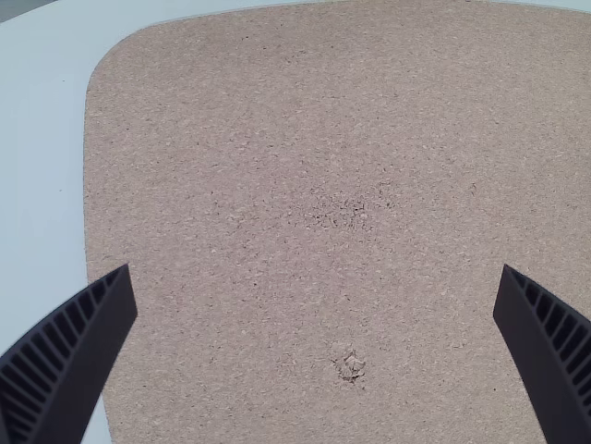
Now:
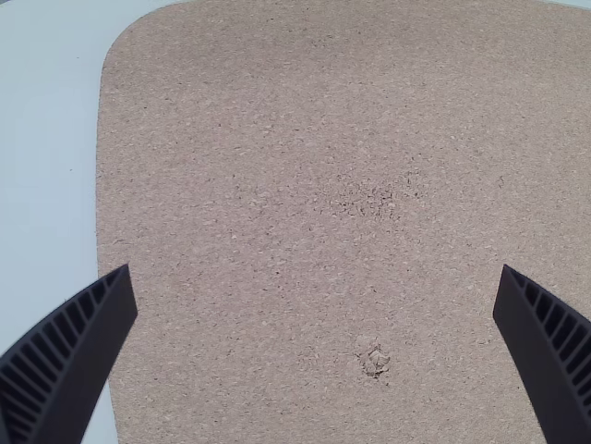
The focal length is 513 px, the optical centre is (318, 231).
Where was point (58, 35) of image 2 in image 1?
[45, 59]
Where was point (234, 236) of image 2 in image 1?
[213, 250]
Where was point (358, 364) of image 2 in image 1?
[334, 370]
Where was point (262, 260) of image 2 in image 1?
[240, 272]
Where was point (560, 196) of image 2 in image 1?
[536, 200]
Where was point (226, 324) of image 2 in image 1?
[208, 333]
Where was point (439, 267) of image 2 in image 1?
[411, 275]
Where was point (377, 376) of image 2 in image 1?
[353, 381]
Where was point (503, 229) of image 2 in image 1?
[476, 236]
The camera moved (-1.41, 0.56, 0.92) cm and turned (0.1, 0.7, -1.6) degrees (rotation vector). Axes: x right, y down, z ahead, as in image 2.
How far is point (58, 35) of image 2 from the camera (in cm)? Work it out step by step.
Match in image 1: (45, 59)
Lens distortion: too large to triangulate
Estimated depth ≈ 23.2 cm
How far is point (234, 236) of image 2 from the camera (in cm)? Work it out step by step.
Match in image 1: (213, 250)
Lens distortion: small
Without the rotation = (213, 250) rotated by (-0.1, -0.7, 1.6) degrees = (206, 248)
Disparity in x = 206 − 234 = -28 px
Pixels from centre = 206 − 318 = -112 px
Depth = (focal length × move right − pixels from centre × move ahead) ÷ disparity = (513 × (-1.41) − (-112) × 0.92) ÷ (-28) = (-723.33 − (-103.04)) ÷ (-28) = -620.29 ÷ (-28) = 22.2 cm
